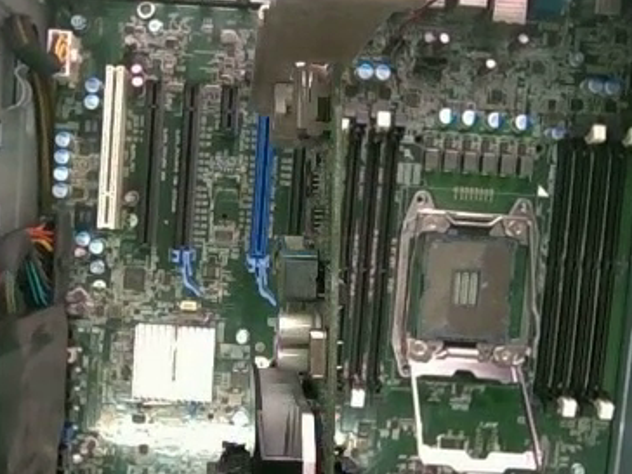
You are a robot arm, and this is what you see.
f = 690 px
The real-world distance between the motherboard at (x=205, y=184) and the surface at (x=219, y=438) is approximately 142 mm.
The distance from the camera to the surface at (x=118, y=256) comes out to 367 mm.
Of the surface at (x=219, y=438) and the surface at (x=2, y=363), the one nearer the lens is the surface at (x=2, y=363).
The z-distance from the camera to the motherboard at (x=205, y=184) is 371 mm.
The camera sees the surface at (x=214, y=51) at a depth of 370 mm.
